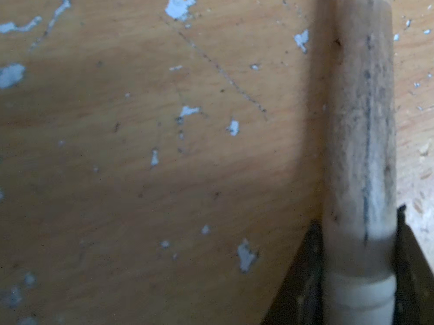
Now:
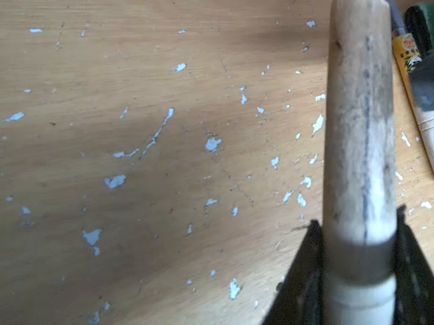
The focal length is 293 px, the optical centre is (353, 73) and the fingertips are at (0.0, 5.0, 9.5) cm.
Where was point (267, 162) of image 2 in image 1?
[288, 40]
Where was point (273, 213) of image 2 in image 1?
[304, 131]
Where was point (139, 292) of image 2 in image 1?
[80, 259]
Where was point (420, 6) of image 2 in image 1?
out of view
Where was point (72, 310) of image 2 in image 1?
out of view
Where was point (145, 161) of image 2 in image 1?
[56, 39]
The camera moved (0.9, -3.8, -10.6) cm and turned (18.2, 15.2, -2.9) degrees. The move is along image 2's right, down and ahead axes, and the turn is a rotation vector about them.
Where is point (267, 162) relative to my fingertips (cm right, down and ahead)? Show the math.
In image 1: (288, 40)
Lens distortion: small
Without the rotation = (288, 40) rotated by (-18.2, -15.2, 2.9) degrees = (196, 130)
Disparity in x = 196 − 267 = -71 px
Pixels from centre = 196 − 353 = -157 px
Depth = (focal length × move right − pixels from centre × move ahead) ÷ disparity = (293 × 0.9 − (-157) × (-10.6)) ÷ (-71) = (263.7 − 1664.2) ÷ (-71) = -1400.5 ÷ (-71) = 19.7 cm
Right of the camera ≈ -5.8 cm
Down from the camera ≈ 5.6 cm
From the fingertips = (right, down, depth) − fingertips = (-5.8, 5.6, 19.7) − (0.0, 5.0, 9.5) = (-5.8, 0.6, 10.2) cm
If I closed now, would that point be between the fingertips? no
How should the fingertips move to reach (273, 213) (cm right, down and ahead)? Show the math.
In image 1: (304, 131)
Lens distortion: small
Without the rotation = (304, 131) rotated by (-18.2, -15.2, 2.9) degrees = (198, 244)
Disparity in x = 198 − 273 = -75 px
Pixels from centre = 198 − 353 = -155 px
Depth = (focal length × move right − pixels from centre × move ahead) ÷ disparity = (293 × 0.9 − (-155) × (-10.6)) ÷ (-75) = (263.7 − 1643) ÷ (-75) = -1379.3 ÷ (-75) = 18.4 cm
Right of the camera ≈ -5.1 cm
Down from the camera ≈ 8.3 cm
From the fingertips = (right, down, depth) − fingertips = (-5.1, 8.3, 18.4) − (0.0, 5.0, 9.5) = (-5.1, 3.3, 8.9) cm
If I closed now, would that point be between the fingertips? no
